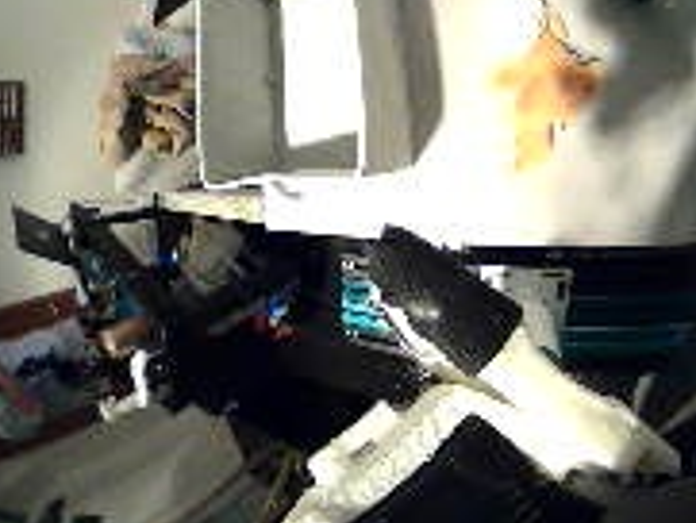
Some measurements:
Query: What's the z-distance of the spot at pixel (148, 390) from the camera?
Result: 28.0 inches
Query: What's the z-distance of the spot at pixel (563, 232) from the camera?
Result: 12.2 inches
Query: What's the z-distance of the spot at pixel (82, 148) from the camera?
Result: 58.9 inches
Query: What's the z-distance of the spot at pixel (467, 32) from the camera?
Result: 10.7 inches
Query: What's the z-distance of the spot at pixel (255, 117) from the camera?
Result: 15.1 inches
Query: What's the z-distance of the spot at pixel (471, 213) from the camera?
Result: 14.0 inches
